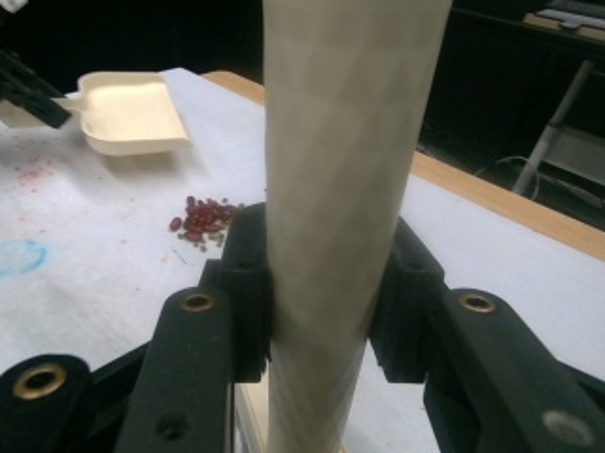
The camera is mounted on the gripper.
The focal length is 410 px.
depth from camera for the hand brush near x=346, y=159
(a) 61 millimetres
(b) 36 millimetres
a
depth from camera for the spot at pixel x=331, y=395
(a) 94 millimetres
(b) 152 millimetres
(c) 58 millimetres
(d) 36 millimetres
a
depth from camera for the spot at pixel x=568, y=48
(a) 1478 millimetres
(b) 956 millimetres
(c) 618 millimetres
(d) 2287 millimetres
b
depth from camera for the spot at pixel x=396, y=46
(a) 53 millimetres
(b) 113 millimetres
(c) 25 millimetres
a
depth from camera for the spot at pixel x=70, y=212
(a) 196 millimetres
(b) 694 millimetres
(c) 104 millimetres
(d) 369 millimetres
d
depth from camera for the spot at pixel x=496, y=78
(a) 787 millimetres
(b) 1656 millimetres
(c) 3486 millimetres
b
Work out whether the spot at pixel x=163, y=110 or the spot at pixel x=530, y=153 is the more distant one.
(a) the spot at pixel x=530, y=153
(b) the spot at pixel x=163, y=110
a
